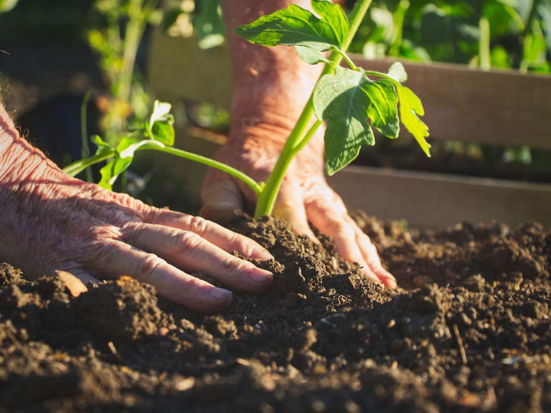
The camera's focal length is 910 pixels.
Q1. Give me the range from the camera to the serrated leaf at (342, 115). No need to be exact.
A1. Relative to the camera, the serrated leaf at (342, 115) sits at a depth of 23in.

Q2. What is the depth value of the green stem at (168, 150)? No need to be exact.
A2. In this image, the depth of the green stem at (168, 150) is roughly 25in.

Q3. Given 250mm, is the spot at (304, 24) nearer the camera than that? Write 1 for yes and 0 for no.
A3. 0

